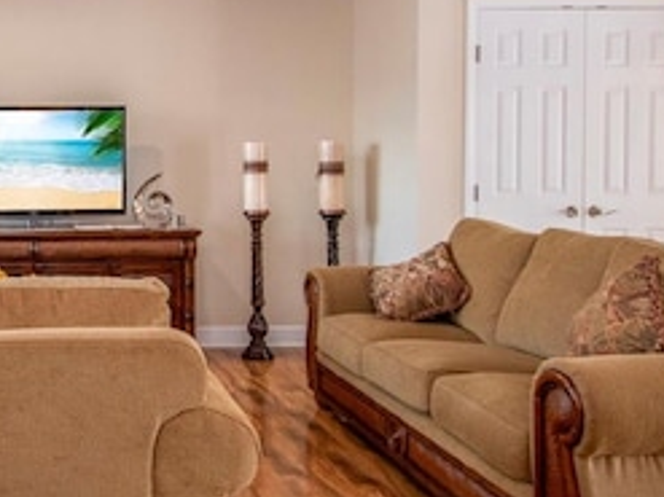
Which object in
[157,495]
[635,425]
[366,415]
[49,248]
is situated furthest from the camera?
[49,248]

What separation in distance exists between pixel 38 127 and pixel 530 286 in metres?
3.21

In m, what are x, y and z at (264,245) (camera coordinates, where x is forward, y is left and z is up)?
(6.13, 0.46, 0.02)

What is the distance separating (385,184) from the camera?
5.80 meters

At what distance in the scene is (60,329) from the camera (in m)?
1.93

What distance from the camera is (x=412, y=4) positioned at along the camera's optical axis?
531cm

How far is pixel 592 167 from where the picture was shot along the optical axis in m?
5.58

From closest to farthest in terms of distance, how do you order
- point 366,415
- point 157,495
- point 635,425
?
1. point 157,495
2. point 635,425
3. point 366,415

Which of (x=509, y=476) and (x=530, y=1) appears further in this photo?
(x=530, y=1)

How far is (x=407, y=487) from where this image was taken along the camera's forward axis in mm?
3502

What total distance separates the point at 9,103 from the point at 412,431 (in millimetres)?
3559

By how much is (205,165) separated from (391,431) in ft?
9.33

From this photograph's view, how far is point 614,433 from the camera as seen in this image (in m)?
2.38

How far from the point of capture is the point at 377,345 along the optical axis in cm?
375

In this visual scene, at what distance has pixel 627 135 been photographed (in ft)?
18.4

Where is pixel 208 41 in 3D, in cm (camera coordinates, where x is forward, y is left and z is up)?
(590, 81, 136)

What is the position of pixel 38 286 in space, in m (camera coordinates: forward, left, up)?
(2.13, 0.71, -0.09)

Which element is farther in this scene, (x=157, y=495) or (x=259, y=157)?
(x=259, y=157)

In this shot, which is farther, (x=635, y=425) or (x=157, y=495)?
(x=635, y=425)

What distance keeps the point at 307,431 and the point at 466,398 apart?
4.45 feet

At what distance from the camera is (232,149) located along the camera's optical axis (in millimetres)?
5998

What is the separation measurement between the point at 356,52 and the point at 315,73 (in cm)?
30

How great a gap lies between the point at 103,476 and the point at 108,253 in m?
3.48
